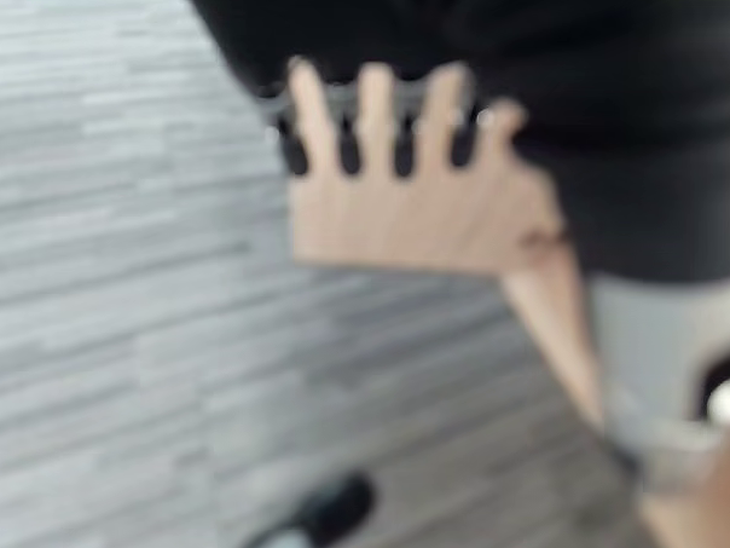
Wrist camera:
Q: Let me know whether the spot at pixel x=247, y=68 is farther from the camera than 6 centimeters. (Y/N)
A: Y
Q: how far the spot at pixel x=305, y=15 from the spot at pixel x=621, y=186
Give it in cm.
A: Approx. 8.1 centimeters
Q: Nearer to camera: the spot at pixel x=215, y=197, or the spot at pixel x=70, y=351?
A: The spot at pixel x=70, y=351
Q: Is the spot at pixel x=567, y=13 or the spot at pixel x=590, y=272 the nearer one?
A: The spot at pixel x=567, y=13
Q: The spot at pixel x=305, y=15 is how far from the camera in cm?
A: Approx. 8.0 centimeters
